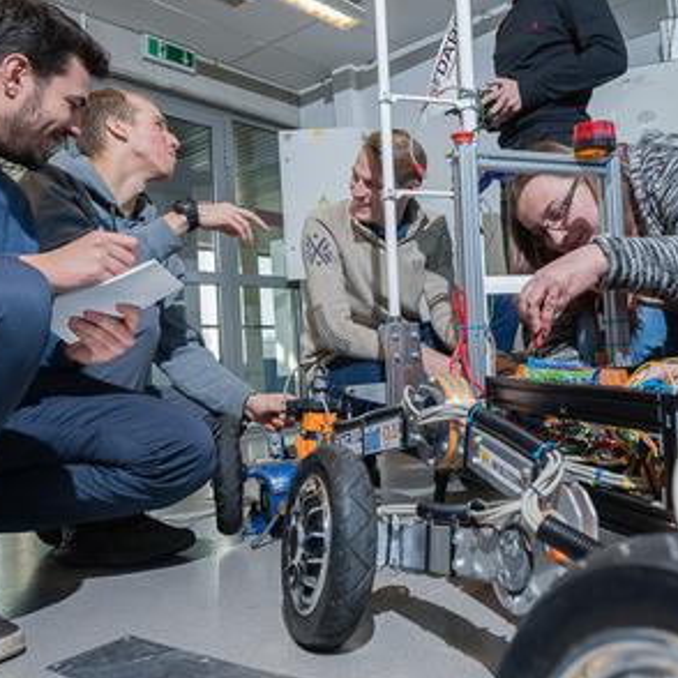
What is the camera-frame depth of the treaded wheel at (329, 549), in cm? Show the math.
Edges: (329, 444), (329, 654)
Physical size parallel to the image plane ≈ 26.4 cm
Size in the image = 654 - 444 = 210 px
Focal length ≈ 720 px
Distance = focal length × physical size / size in the image = 720 × 26.4 / 210 = 90.5 cm
